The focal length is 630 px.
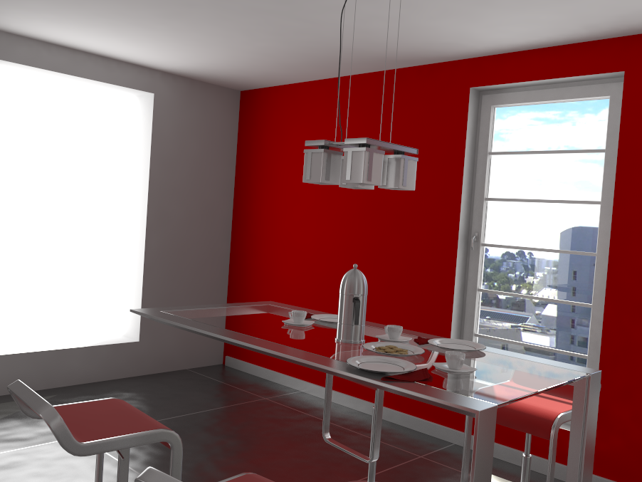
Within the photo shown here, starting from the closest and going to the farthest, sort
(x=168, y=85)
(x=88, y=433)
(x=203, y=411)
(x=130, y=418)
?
(x=88, y=433), (x=130, y=418), (x=203, y=411), (x=168, y=85)

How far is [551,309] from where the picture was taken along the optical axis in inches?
155

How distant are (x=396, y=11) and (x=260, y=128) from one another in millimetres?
2527

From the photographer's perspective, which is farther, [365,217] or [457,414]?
[365,217]

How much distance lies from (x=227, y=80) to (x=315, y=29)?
6.14 feet

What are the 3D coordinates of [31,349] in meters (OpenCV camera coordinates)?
(-2.20, 0.83, 4.84)

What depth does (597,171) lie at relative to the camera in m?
3.75

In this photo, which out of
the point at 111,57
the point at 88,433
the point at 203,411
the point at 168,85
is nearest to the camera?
the point at 88,433

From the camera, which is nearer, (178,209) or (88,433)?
(88,433)

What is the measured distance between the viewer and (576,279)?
12.5 feet

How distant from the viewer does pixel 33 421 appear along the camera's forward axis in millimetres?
4138

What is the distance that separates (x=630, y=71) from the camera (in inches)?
138

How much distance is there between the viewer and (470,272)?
4.32 meters

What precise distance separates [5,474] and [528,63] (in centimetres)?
382

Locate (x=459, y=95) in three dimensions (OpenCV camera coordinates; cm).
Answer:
(95, -99, 429)

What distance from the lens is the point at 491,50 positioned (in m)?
4.03

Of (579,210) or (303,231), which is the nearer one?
(579,210)

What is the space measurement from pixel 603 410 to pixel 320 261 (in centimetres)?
242

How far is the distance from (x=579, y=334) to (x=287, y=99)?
122 inches

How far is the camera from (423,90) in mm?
4502

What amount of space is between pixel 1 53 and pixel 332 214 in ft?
8.71

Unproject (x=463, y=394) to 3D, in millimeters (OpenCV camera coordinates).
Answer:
(384, 411, 1688)

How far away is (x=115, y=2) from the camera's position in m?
3.65
